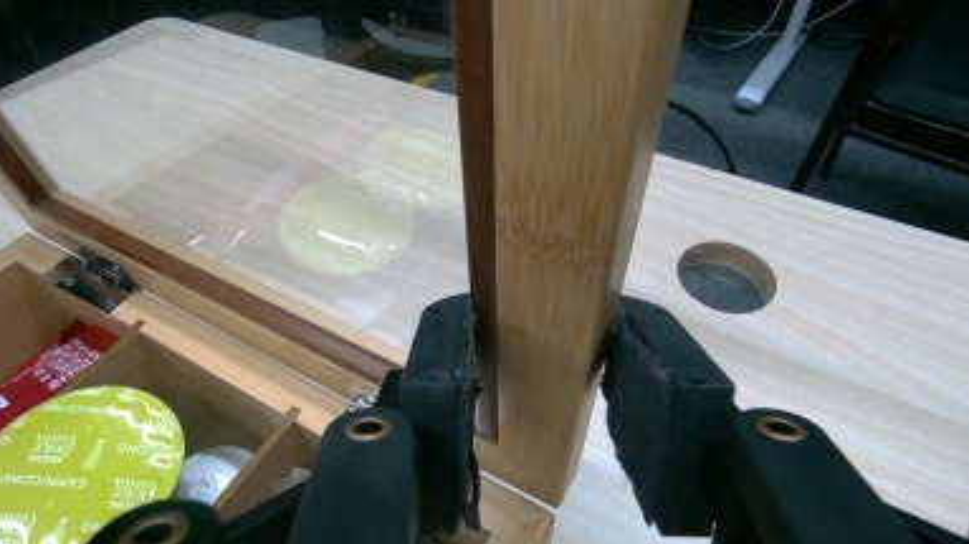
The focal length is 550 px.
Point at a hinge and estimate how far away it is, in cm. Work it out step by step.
Position in the image: (97, 279)
Edge pixels: (89, 300), (108, 262)
Apparent span = √((108 - 89)² + (300 - 262)²) = 42 px
Physical span ≈ 1.5 cm
Distance = focal length · physical span / apparent span = 550 · 1.5 / 42 = 19.6 cm
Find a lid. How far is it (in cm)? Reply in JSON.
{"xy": [223, 142], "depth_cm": 37.6}
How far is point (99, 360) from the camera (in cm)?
17.6
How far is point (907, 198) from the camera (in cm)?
123.6
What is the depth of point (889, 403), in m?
0.239
